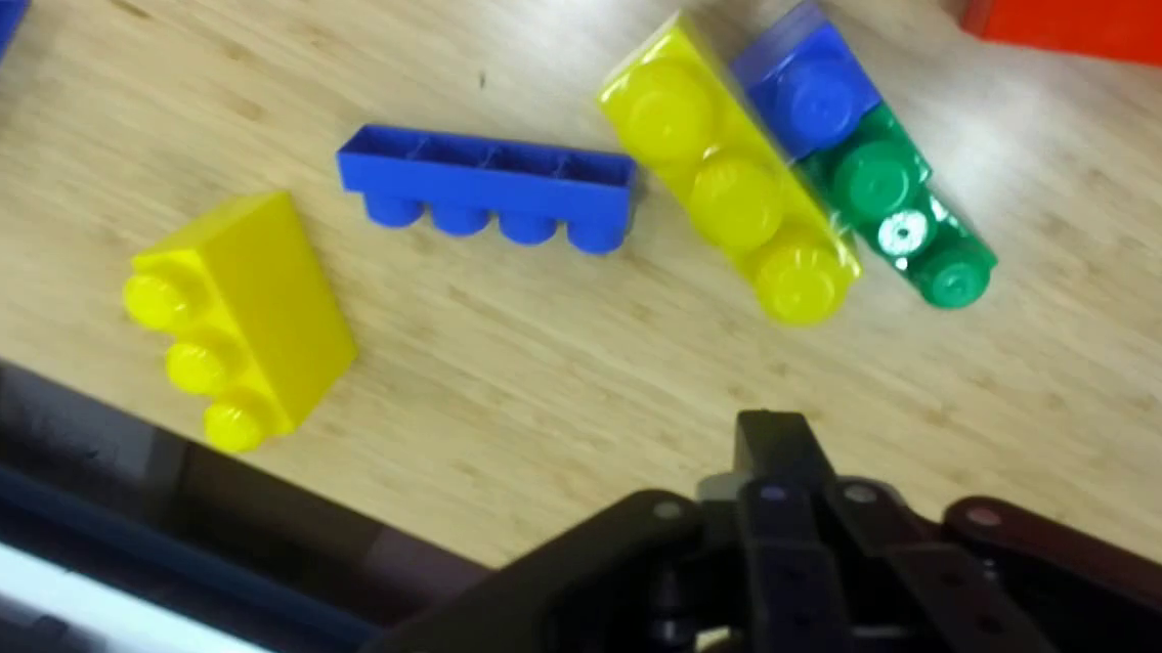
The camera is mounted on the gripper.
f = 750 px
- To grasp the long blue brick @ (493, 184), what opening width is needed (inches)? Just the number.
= 1.7
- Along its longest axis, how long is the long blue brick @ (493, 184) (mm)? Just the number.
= 131
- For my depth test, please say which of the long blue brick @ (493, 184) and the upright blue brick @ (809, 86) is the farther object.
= long blue brick
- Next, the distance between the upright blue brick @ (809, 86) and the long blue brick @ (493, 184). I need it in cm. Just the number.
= 16.3
